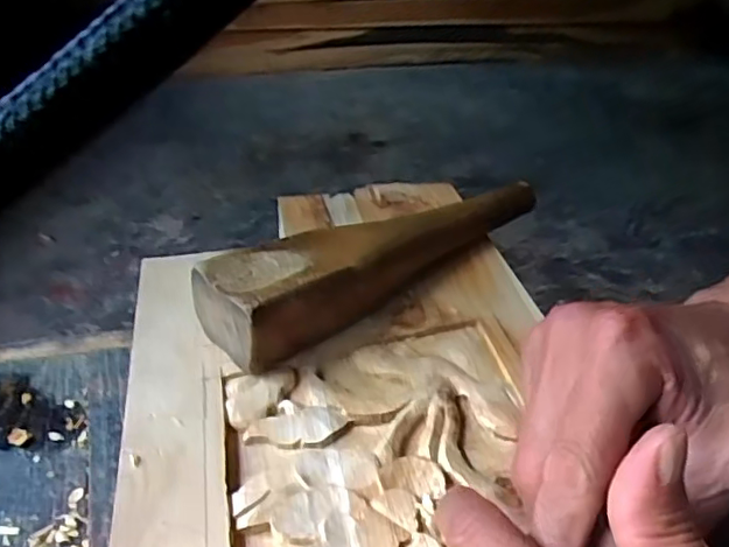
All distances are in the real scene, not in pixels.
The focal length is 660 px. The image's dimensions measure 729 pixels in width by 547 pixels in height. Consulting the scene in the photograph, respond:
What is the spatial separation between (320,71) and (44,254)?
1523 millimetres

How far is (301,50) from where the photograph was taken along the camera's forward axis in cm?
259.6

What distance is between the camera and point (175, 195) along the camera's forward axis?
163.3 cm

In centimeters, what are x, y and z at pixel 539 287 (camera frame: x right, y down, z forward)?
(37.2, 3.0, 141.8)

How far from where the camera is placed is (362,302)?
16.18 inches

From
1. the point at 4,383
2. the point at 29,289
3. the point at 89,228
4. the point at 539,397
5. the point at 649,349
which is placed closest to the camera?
the point at 649,349

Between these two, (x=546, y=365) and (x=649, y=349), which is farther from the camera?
(x=546, y=365)

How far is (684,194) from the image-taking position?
196.1cm

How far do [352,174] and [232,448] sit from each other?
154.2 cm

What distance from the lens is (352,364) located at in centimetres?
39.5

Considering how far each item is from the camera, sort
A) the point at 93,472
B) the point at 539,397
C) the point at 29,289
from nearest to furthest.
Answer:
1. the point at 539,397
2. the point at 93,472
3. the point at 29,289

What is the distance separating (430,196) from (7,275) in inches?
44.78

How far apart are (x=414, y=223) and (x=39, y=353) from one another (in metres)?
0.27

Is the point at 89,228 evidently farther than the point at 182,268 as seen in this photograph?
Yes

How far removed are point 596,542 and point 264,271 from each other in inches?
9.25

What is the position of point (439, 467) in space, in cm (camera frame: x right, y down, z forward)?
(3.7, 9.5, 32.7)

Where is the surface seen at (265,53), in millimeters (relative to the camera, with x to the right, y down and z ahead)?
(-389, -864, 2591)

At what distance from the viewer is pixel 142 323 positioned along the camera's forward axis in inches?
15.98

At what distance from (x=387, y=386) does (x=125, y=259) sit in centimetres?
110.0

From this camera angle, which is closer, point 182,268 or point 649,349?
point 649,349

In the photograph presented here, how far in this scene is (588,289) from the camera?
144.4cm

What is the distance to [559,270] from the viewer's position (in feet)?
4.90

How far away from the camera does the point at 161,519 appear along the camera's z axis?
29.5 cm
